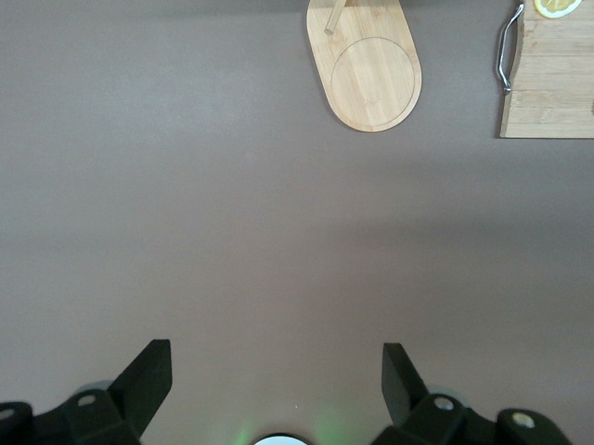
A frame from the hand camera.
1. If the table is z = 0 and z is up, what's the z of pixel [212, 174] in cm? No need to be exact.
0 cm
